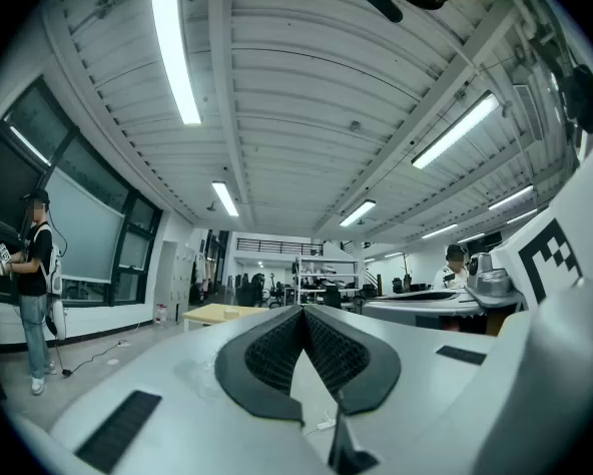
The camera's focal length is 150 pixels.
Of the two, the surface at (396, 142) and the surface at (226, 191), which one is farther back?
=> The surface at (226, 191).
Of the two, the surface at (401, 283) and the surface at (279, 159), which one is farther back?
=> The surface at (401, 283).
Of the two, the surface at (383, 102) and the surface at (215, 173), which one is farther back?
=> The surface at (215, 173).
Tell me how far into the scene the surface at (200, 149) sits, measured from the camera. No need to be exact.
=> 1.8m.
